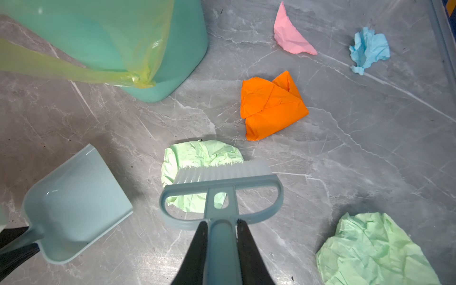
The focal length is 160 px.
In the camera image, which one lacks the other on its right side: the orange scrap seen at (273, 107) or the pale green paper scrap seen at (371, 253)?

the pale green paper scrap

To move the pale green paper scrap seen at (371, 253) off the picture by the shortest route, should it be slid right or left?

right

